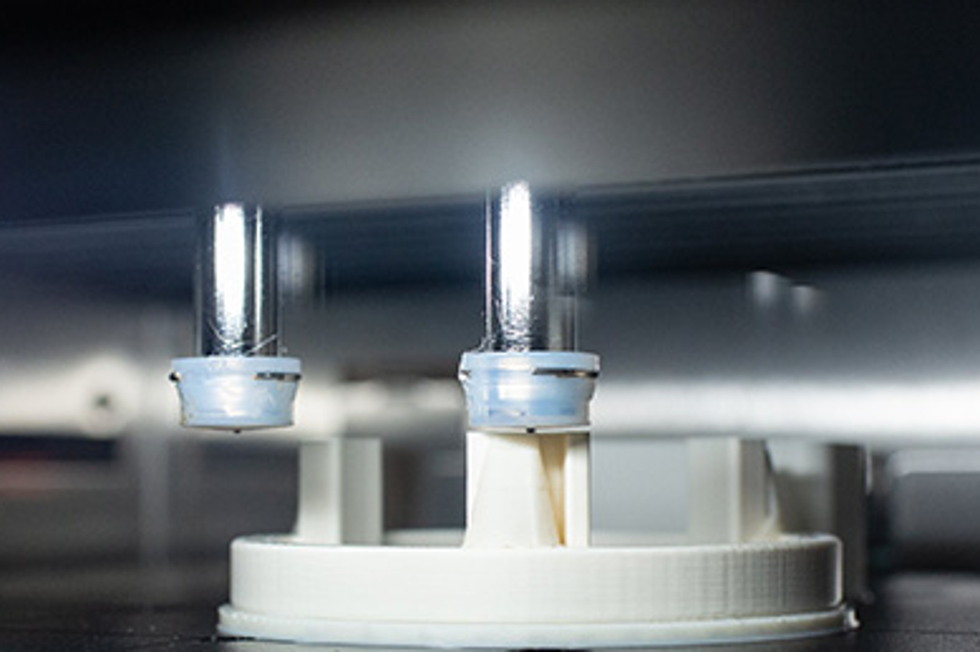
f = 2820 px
Input: At what distance from the camera does the white plastic base located at column 532, row 560 appear? Measure in meters. Number only.
Output: 0.252
Input: At what distance from the camera does pixel column 570, row 31 appear? Measure in meters. Number only.
Output: 0.199
Input: At what distance from the camera does pixel column 535, row 580 appear? Measure in meters. Number only.
Output: 0.252
